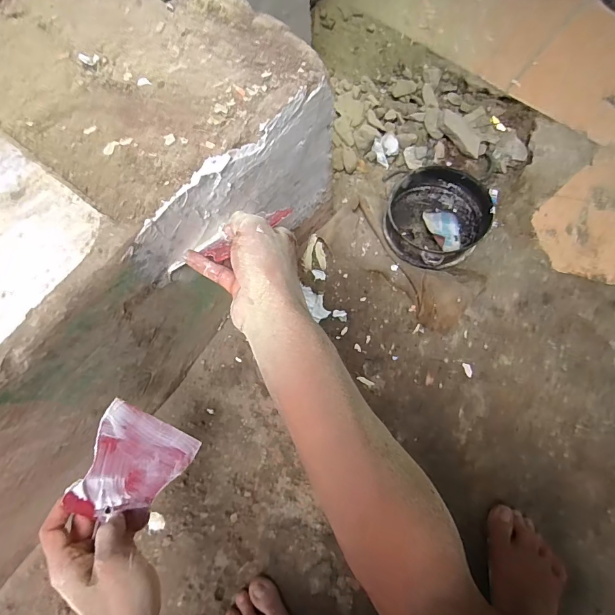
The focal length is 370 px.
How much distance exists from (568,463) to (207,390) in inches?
22.03

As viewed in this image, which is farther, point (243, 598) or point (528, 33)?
point (528, 33)

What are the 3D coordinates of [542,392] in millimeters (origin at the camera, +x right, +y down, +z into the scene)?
(368, 134, 582)

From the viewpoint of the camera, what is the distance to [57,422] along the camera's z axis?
1.311 ft

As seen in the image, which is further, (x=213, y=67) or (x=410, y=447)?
(x=410, y=447)

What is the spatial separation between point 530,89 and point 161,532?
105.0cm

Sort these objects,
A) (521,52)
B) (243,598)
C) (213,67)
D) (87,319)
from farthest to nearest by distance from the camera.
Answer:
1. (521,52)
2. (243,598)
3. (213,67)
4. (87,319)

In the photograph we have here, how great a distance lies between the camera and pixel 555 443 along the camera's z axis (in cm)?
56.2

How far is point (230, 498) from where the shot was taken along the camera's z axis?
0.56m

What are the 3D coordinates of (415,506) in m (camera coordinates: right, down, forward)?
(0.081, 0.149, 0.280)

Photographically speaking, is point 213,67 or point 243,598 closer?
point 213,67

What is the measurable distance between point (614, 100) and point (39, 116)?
0.98 meters

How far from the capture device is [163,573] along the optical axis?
548mm

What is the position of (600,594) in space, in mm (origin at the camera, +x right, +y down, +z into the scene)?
(396, 386, 502)

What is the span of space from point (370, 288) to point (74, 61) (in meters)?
0.49

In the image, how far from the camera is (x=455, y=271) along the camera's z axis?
0.66 metres

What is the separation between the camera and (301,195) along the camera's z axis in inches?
21.32

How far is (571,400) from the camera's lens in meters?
0.58

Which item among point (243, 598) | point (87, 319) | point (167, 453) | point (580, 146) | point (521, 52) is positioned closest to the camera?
point (87, 319)

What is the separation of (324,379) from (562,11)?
1.00 metres

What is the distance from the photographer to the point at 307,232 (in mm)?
637

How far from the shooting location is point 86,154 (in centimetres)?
36.2

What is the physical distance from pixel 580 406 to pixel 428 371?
0.769 feet
